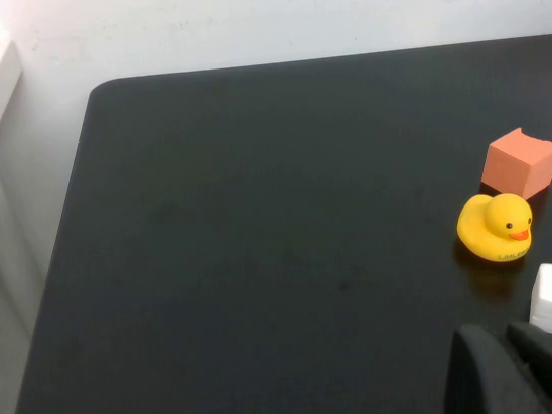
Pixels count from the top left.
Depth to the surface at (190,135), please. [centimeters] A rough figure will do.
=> 60 centimeters from the camera.
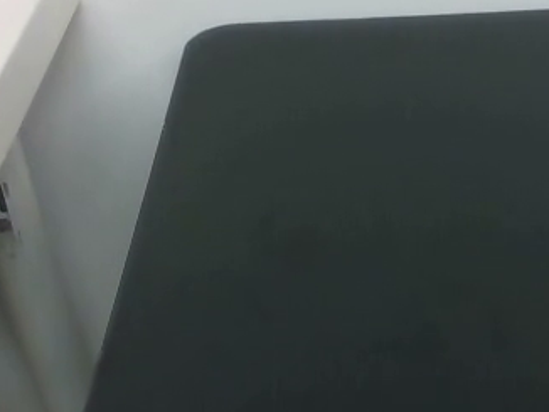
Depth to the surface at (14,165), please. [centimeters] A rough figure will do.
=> 76 centimeters from the camera.
